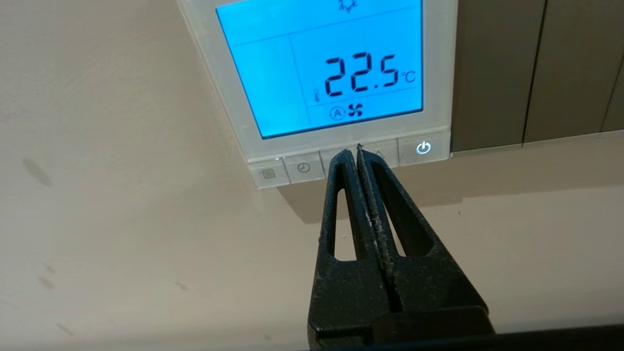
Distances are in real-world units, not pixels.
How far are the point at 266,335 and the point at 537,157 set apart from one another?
0.230 meters

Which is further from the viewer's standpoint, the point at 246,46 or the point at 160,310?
the point at 160,310

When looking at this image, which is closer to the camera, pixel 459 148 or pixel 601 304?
pixel 459 148

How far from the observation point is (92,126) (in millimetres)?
146

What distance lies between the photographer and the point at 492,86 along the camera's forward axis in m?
0.115

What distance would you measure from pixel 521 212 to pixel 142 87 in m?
0.198

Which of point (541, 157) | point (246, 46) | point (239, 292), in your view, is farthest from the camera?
point (239, 292)

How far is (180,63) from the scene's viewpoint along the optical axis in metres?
0.127

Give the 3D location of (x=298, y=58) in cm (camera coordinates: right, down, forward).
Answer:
(-0.4, -4.0, 11.0)

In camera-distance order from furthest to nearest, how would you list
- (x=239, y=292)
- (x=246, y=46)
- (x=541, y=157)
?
(x=239, y=292)
(x=541, y=157)
(x=246, y=46)

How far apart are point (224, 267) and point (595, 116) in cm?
20.2

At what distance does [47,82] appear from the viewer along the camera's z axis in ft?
0.437

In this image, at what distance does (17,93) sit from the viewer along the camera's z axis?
136mm

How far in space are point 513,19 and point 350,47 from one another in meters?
0.053

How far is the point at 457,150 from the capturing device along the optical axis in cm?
13.1

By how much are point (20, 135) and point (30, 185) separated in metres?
0.033

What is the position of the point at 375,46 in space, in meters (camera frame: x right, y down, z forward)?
(0.021, -0.043, 0.107)

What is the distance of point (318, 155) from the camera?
13.3 centimetres

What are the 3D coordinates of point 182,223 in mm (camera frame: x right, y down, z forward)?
(-74, 27, 183)

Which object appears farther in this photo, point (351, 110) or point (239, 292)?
point (239, 292)

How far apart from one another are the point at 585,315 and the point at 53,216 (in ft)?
1.197

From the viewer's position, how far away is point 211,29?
10.4 cm

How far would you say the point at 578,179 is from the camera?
159 mm
